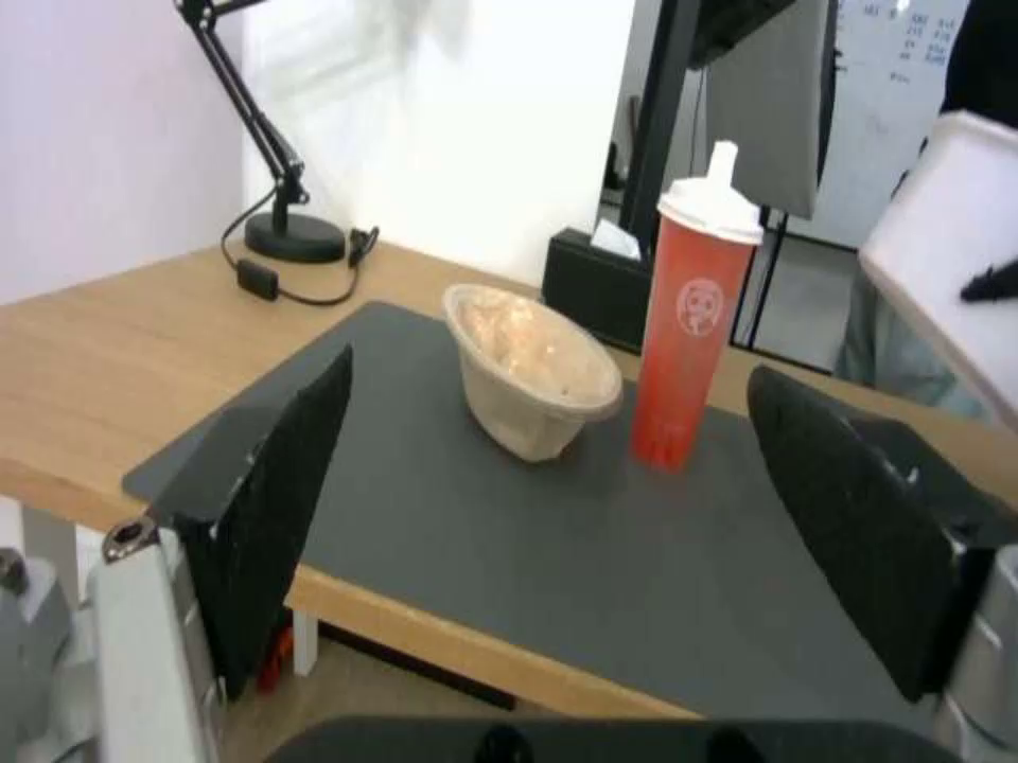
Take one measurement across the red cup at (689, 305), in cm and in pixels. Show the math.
Real span ≈ 6.9 cm
Endpoints: (651, 301), (734, 310)
Apparent span = √((734 − 651)² + (310 − 301)²) = 83 px
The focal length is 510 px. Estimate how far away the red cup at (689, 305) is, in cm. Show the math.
Depth = focal length × real span / apparent span = 510 × 6.9 / 83 = 42.4 cm
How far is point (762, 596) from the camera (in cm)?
36.8
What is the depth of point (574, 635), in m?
0.31
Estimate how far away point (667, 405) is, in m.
0.46
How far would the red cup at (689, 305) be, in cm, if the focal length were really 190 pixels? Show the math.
Depth = focal length × real span / apparent span = 190 × 6.9 / 83 = 15.8 cm
